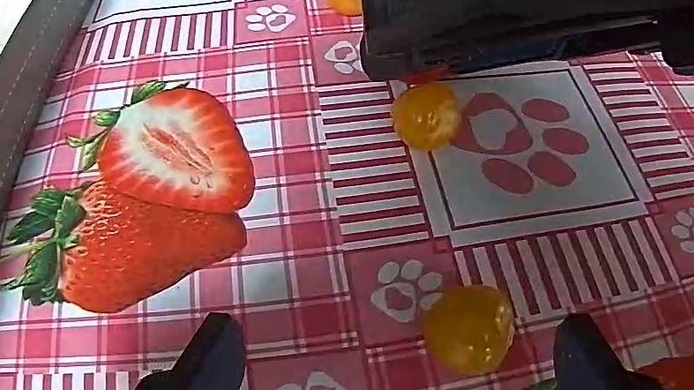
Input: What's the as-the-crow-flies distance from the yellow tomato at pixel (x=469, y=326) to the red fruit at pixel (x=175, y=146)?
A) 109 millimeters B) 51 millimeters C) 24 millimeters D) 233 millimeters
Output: A)
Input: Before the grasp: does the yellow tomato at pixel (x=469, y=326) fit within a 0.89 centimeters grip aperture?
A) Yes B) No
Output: B)
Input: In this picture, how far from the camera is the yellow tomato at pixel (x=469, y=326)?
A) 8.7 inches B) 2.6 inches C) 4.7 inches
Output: C)
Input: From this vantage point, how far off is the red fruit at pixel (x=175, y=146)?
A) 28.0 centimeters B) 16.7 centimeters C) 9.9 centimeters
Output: B)
